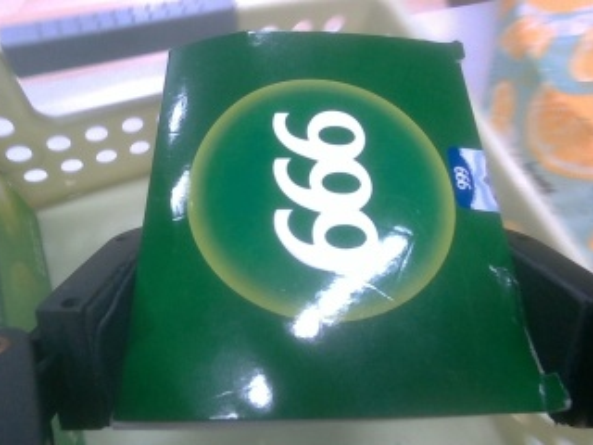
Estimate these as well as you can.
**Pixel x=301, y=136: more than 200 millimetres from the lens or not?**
no

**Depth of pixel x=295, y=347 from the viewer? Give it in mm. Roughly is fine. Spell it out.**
sixty-seven millimetres

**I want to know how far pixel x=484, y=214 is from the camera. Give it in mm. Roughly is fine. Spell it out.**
eighty millimetres

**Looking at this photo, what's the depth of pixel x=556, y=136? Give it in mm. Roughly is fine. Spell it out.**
one hundred sixty-eight millimetres

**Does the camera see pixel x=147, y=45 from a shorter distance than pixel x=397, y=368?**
no

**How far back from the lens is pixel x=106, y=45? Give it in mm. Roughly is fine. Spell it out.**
one hundred thirty-two millimetres

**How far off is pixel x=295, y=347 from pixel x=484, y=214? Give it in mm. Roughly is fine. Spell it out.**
forty-five millimetres

